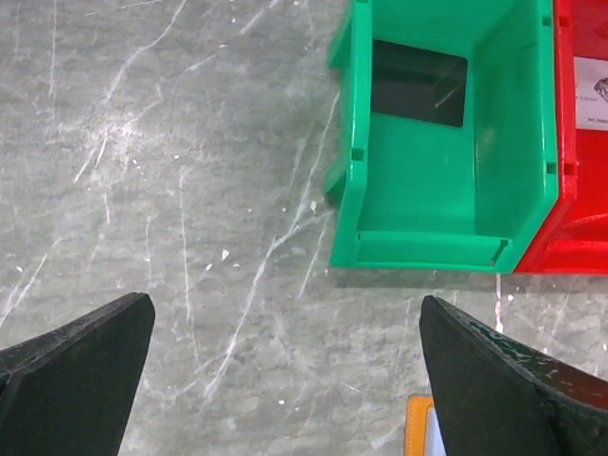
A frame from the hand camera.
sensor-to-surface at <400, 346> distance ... 328 mm
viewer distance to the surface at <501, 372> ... 88 mm
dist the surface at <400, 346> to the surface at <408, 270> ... 52 mm
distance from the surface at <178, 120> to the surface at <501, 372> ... 286 mm
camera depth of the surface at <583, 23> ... 328 mm
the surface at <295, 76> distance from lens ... 345 mm
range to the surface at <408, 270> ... 336 mm
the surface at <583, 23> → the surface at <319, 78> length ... 179 mm
